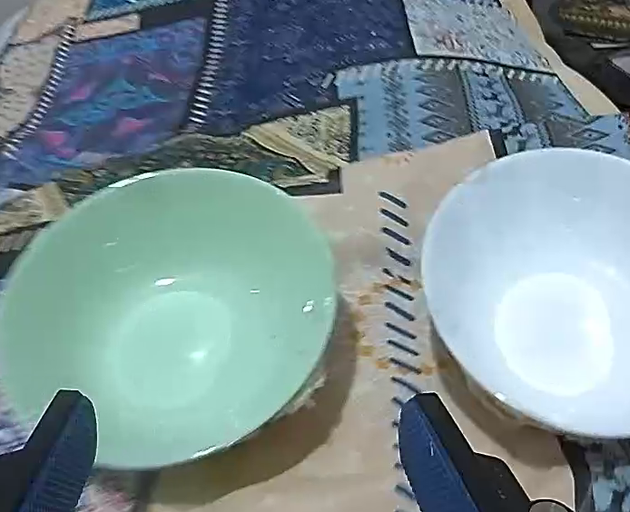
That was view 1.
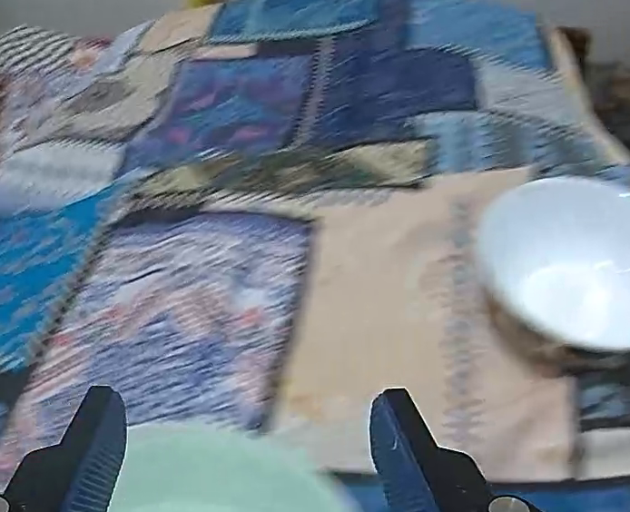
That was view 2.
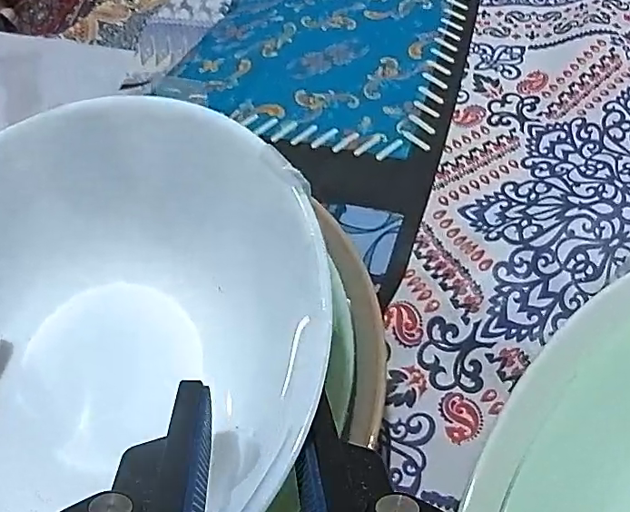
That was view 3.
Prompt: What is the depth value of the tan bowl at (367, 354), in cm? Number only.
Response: 13.5

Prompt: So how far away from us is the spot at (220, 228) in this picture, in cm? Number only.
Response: 14.6

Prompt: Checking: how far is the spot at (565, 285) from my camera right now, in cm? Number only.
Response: 17.9

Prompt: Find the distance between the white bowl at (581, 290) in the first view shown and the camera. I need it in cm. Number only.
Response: 25.1

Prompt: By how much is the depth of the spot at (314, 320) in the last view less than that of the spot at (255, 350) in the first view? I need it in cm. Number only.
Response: 13.4

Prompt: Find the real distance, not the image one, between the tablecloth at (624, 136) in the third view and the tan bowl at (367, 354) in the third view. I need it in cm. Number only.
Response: 15.3

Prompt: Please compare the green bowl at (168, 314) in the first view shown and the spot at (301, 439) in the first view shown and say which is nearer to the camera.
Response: spot at (301, 439) in the first view shown

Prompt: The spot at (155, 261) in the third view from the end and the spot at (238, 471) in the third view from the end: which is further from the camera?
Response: spot at (155, 261) in the third view from the end

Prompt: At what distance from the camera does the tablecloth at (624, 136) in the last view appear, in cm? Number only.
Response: 20.4

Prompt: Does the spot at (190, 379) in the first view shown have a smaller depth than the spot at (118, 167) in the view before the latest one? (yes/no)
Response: yes

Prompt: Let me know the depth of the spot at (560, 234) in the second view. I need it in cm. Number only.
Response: 36.2

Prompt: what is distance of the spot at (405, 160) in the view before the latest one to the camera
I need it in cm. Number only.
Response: 53.2

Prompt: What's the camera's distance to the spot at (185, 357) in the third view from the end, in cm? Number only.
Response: 24.9

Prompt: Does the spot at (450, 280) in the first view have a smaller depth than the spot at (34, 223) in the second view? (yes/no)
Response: yes

